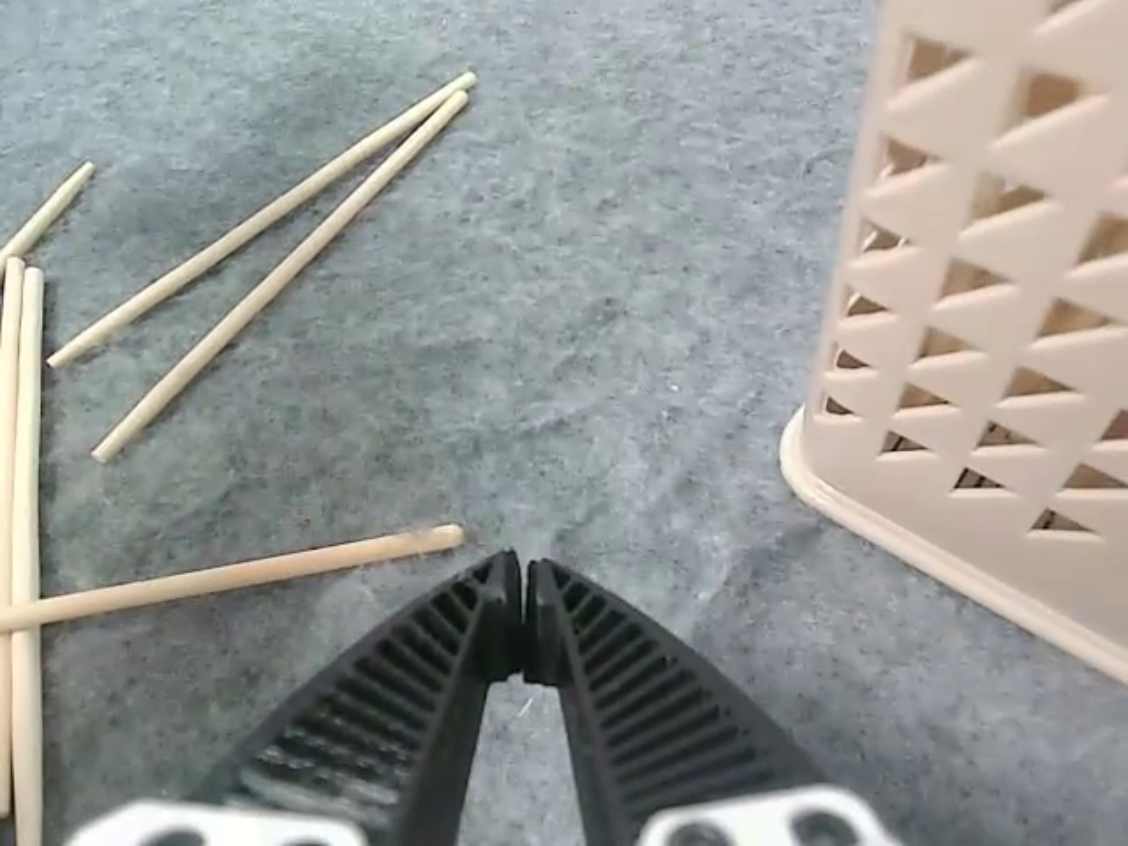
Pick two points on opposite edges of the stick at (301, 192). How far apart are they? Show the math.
Actual size: about 17.7 cm
Edge pixels: (51, 364), (474, 75)
Size in pixels = sqrt((474 - 51)^2 + (364 - 75)^2) = 512 px
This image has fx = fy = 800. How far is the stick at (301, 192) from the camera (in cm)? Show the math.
Distance = focal length * actual size / size in pixels = 800 * 17.7 / 512 = 27.7 cm
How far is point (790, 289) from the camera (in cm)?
22.9
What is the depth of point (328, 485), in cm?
21.0
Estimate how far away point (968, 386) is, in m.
0.141
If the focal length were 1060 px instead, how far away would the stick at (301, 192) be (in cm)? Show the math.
Distance = focal length * actual size / size in pixels = 1060 * 17.7 / 512 = 36.6 cm
